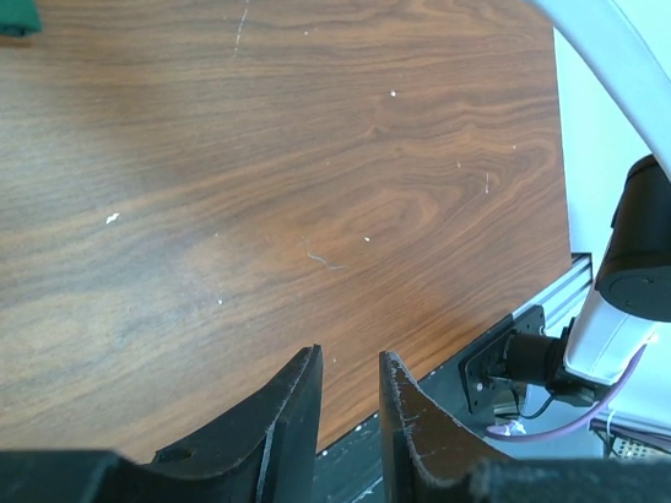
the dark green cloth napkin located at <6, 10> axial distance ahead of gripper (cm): 16.2
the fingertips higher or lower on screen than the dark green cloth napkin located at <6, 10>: lower
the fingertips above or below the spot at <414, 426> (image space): above
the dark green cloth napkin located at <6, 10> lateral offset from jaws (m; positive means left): 0.164
